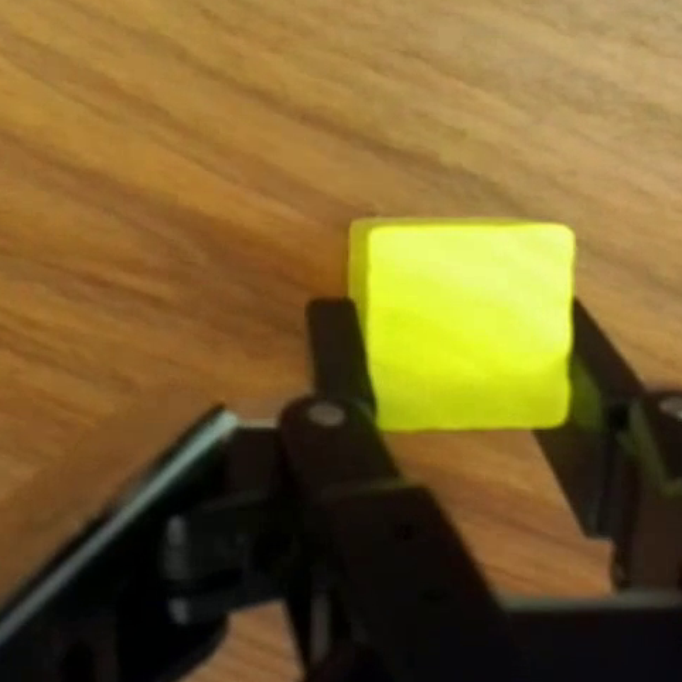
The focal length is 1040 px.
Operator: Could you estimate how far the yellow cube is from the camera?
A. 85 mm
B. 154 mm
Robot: B.
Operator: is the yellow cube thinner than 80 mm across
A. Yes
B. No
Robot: A.
